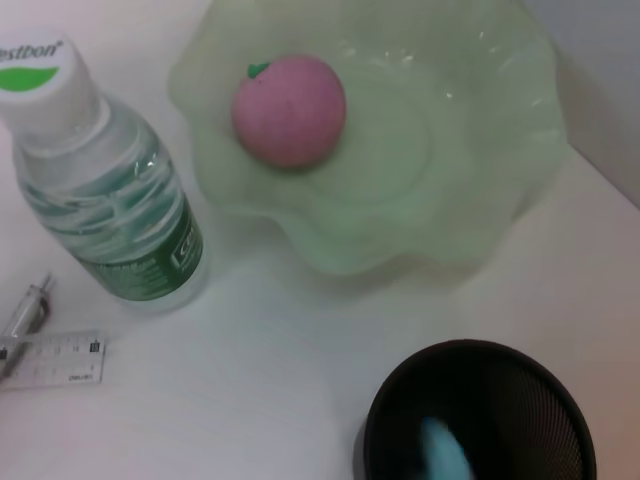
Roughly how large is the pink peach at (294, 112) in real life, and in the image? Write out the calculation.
Physical size: about 6.5 cm
Edge pixels: (242, 144), (341, 85)
Size in pixels = sqrt((341 - 242)^2 + (144 - 85)^2) = 115 px
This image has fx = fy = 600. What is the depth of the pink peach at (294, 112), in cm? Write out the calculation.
Distance from the camera = focal length * physical size / size in pixels = 600 * 6.5 / 115 = 33.9 cm
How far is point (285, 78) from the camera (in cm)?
33.1
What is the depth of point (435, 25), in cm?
38.4
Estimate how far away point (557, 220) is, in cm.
36.7
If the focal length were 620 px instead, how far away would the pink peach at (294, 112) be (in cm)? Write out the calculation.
Distance from the camera = focal length * physical size / size in pixels = 620 * 6.5 / 115 = 35.0 cm
